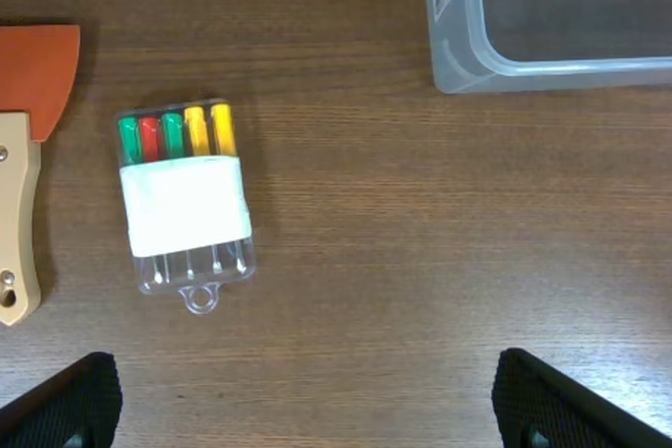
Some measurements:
how far is the container at (601, 73) in front of gripper along the direction its pointing
Tell me briefly.
Close to 6.7 in.
The container at (601, 73): left or right of the hand? Tell me briefly.
For the container at (601, 73), it's right.
